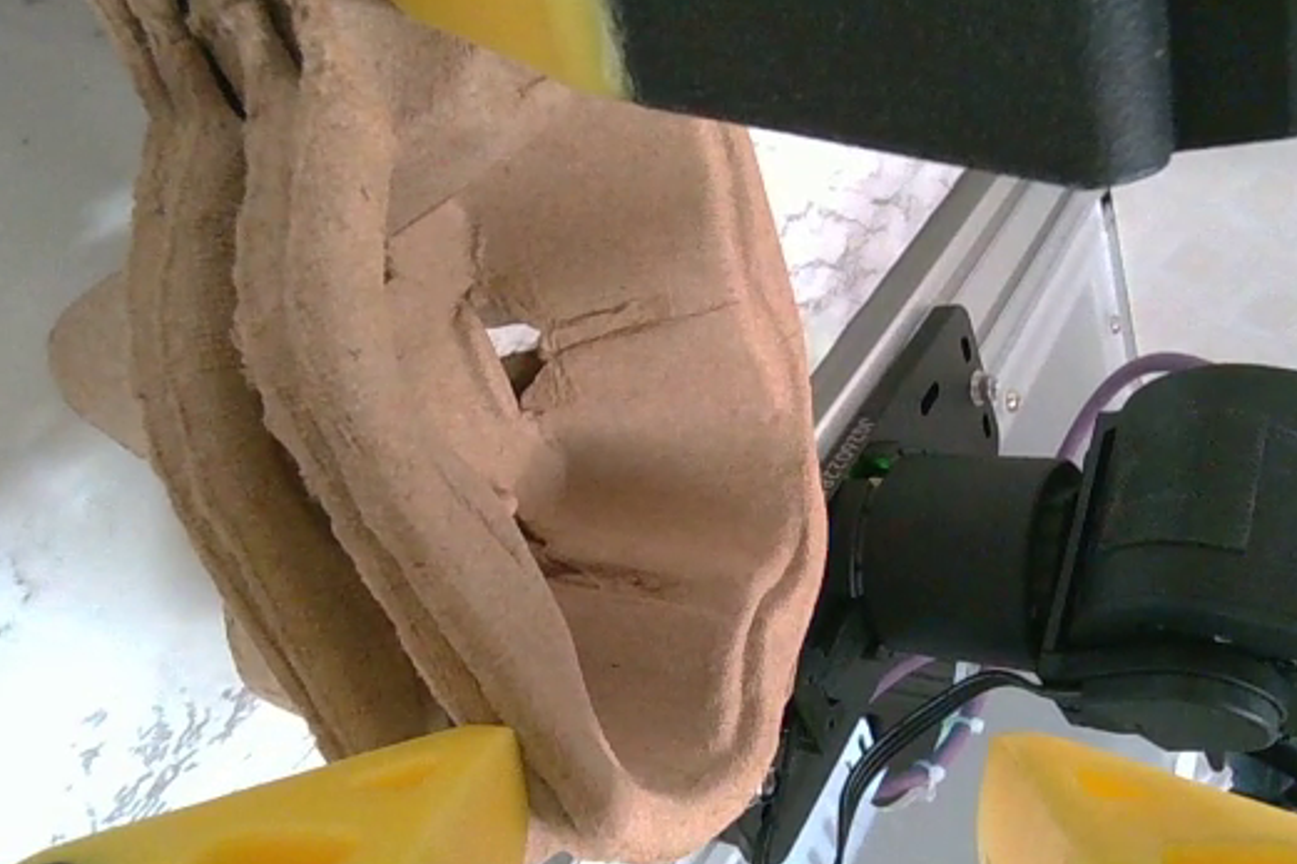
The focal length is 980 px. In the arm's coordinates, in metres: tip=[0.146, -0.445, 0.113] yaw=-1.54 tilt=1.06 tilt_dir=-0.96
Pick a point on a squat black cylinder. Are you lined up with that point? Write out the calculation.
Squat black cylinder: pixel (957, 539)
Spot straight below the gripper: (622, 746)
Error right in the image: about 0.172 m
Error up in the image: about 0.010 m
Image right, in the arm's axes = (cos(yaw), sin(yaw)) = (cos(-1.54), sin(-1.54)) = (0.031, -1.000)
Image up, in the arm's axes = (-sin(yaw), cos(yaw)) = (1.000, 0.031)
Move = error right * image right + error up * image up = 0.172 * (0.031, -1.000) + 0.010 * (1.000, 0.031) = (0.015, -0.172) m
New position = tip + move = (0.146, -0.445) + (0.015, -0.172) = (0.161, -0.617) m
Length of the move = sqrt(0.015^2 + (-0.172)^2) = 0.173 m
Lined up (within 0.02 m)? 0.173 >= 0.02, so no
